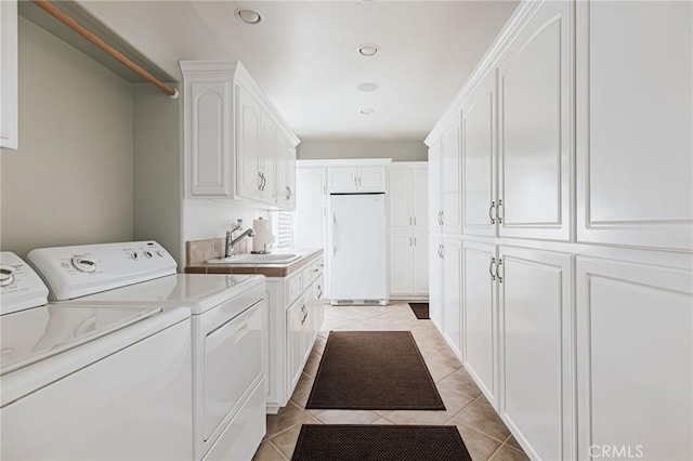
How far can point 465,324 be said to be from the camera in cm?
254

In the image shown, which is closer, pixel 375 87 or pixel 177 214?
pixel 177 214

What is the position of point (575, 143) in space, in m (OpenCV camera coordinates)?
(0.80, -0.30, 1.21)

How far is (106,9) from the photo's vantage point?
1.50 meters

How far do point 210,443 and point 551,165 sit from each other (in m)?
1.64

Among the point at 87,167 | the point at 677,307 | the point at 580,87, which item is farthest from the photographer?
the point at 87,167

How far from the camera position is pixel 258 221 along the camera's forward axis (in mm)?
3252

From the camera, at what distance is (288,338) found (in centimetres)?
218

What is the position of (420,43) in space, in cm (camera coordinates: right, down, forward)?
(59, -148, 275)

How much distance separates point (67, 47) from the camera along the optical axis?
5.08 ft

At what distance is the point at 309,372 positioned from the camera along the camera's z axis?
279cm

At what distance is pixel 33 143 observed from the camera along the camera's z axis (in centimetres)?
139

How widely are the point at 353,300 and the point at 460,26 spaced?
3776 millimetres

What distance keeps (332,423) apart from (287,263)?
40.0 inches

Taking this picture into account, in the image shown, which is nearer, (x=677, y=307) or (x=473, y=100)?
(x=677, y=307)

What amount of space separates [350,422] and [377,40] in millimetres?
2708

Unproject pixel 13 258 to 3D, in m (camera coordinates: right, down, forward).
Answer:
(-1.12, 0.09, 1.16)

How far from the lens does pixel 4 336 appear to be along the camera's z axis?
0.79 metres

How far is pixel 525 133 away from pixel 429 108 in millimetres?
2957

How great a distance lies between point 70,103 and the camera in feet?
5.15

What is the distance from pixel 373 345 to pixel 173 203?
2.28m

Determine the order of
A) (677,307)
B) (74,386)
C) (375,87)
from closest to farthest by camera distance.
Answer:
(74,386)
(677,307)
(375,87)

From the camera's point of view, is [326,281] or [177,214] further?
[326,281]
